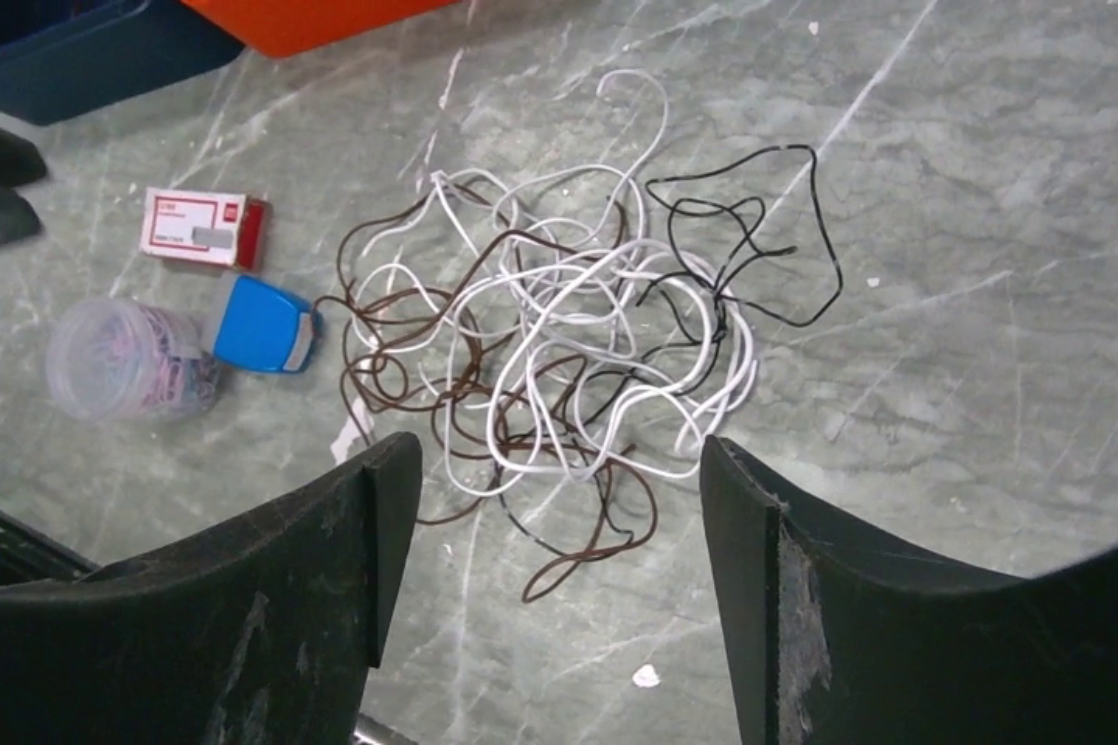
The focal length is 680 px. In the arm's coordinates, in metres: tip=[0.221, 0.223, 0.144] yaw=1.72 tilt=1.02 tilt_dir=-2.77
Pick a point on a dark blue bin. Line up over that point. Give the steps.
Dark blue bin: at (44, 58)
Going straight down, the gripper lands at: (683, 449)
Gap right in the image ≈ -0.324 m
Gap up in the image ≈ 0.203 m
Image right, in the arm's axes = (cos(yaw), sin(yaw)) = (cos(1.72), sin(1.72)) = (-0.149, 0.989)
Image up, in the arm's axes = (-sin(yaw), cos(yaw)) = (-0.989, -0.149)
Move = gap right · image right + gap up · image up = -0.324 · (-0.149, 0.989) + 0.203 · (-0.989, -0.149) = (-0.152, -0.351) m
Goal = tip + move = (0.221, 0.223) + (-0.152, -0.351) = (0.069, -0.128) m
Length of the move = √((-0.152)² + (-0.351)²) = 0.382 m
Lined up before moving (within 0.02 m)? 0.382 ≥ 0.02, so no
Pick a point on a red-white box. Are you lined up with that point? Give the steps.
Red-white box: at (201, 224)
Going straight down, the gripper lands at: (683, 449)
Gap right in the image ≈ -0.248 m
Gap up in the image ≈ 0.116 m
Image right, in the arm's axes = (cos(yaw), sin(yaw)) = (cos(1.72), sin(1.72)) = (-0.149, 0.989)
Image up, in the arm's axes = (-sin(yaw), cos(yaw)) = (-0.989, -0.149)
Move = gap right · image right + gap up · image up = -0.248 · (-0.149, 0.989) + 0.116 · (-0.989, -0.149) = (-0.078, -0.263) m
Goal = tip + move = (0.221, 0.223) + (-0.078, -0.263) = (0.143, -0.040) m
Length of the move = √((-0.078)² + (-0.263)²) = 0.274 m
Lined up (within 0.02 m)? 0.274 ≥ 0.02, so no
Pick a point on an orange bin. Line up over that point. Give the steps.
Orange bin: at (278, 31)
Going straight down, the gripper lands at: (683, 449)
Gap right in the image ≈ -0.199 m
Gap up in the image ≈ 0.210 m
Image right, in the arm's axes = (cos(yaw), sin(yaw)) = (cos(1.72), sin(1.72)) = (-0.149, 0.989)
Image up, in the arm's axes = (-sin(yaw), cos(yaw)) = (-0.989, -0.149)
Move = gap right · image right + gap up · image up = -0.199 · (-0.149, 0.989) + 0.210 · (-0.989, -0.149) = (-0.178, -0.228) m
Goal = tip + move = (0.221, 0.223) + (-0.178, -0.228) = (0.043, -0.005) m
Length of the move = √((-0.178)² + (-0.228)²) = 0.289 m
Lined up before moving (within 0.02 m)? 0.289 ≥ 0.02, so no
